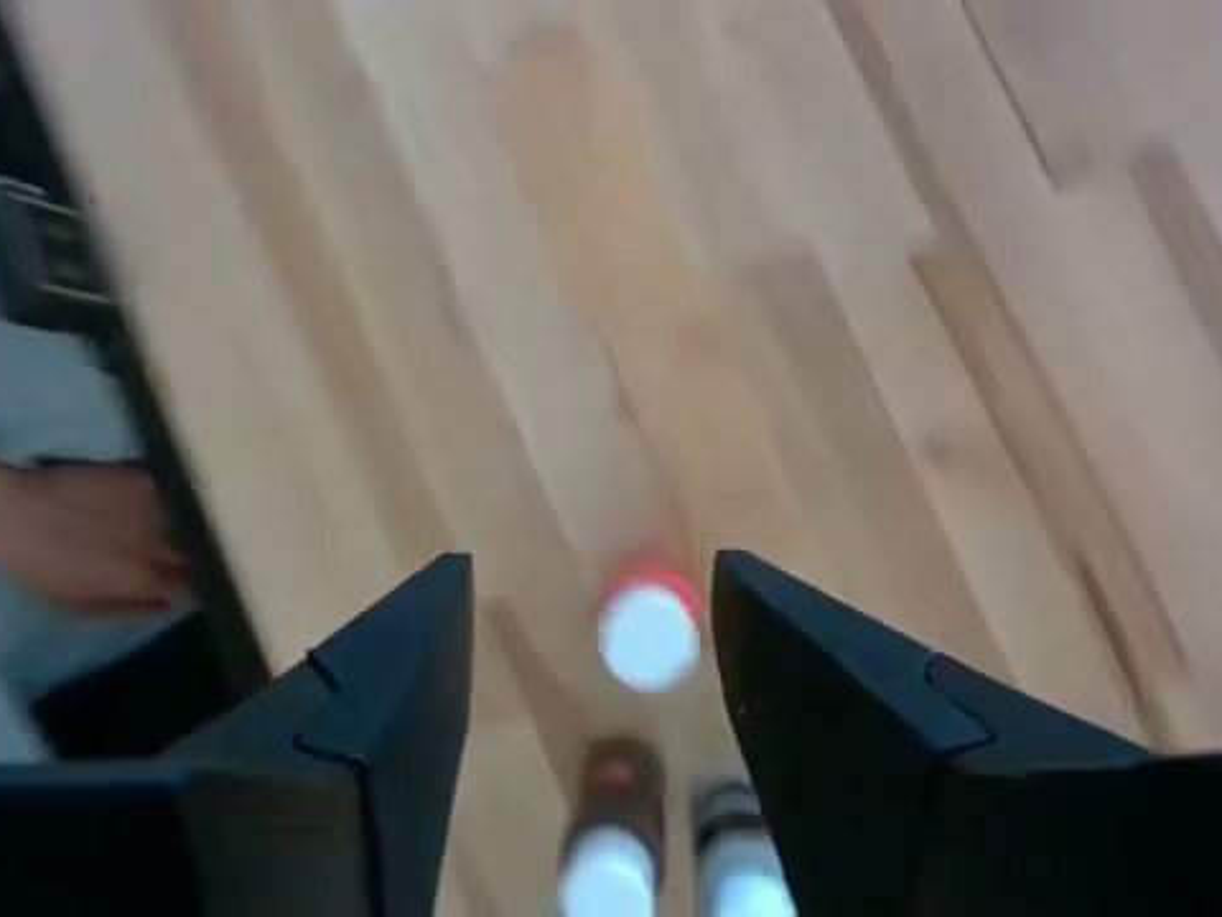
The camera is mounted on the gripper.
The width of the white cap at pixel (647, 625) is 0.028 m.
The picture puts the white cap at pixel (647, 625) at a depth of 0.239 m.
